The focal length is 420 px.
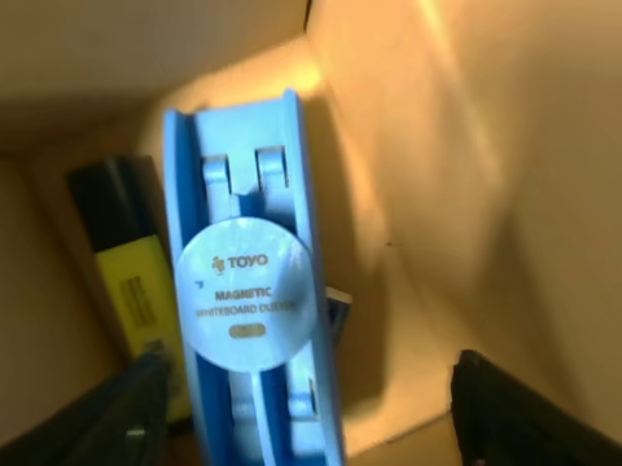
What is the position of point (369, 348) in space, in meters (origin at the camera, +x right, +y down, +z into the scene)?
(0.027, 0.053, 0.191)

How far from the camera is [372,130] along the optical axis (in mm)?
153

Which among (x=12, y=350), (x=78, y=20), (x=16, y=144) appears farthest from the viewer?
(x=16, y=144)

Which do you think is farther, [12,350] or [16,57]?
[12,350]

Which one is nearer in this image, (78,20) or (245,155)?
(78,20)

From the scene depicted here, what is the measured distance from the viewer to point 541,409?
0.216 feet

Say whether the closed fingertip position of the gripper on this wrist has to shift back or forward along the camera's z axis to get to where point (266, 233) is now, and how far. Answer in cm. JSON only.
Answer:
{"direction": "forward", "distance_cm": 3.6}

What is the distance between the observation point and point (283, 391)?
15.1 centimetres

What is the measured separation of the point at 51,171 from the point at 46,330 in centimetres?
6.7

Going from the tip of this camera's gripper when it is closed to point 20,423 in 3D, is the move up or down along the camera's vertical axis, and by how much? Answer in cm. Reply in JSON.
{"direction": "down", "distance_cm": 2.1}

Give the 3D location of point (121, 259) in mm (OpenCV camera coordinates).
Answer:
(-74, 10, 162)

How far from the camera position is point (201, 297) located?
132 millimetres

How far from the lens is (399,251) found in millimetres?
187

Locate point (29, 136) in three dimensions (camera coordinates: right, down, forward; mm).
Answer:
(-103, -35, 152)

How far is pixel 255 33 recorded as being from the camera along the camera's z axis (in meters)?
0.151

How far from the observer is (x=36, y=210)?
0.169m

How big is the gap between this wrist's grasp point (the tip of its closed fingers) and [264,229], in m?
0.052

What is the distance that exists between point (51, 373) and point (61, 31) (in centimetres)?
10.8

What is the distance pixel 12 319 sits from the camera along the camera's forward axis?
5.27 inches

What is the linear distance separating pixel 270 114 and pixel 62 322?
110 millimetres

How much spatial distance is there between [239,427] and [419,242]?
9.6cm

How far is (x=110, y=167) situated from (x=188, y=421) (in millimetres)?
108

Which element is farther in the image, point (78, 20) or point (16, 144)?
point (16, 144)

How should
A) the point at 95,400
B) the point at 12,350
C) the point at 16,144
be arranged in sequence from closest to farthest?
the point at 95,400 → the point at 12,350 → the point at 16,144

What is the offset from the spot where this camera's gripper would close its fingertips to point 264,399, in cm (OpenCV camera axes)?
(-1.4, 2.1, 4.4)

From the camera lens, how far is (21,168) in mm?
170

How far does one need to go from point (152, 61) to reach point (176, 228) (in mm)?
56
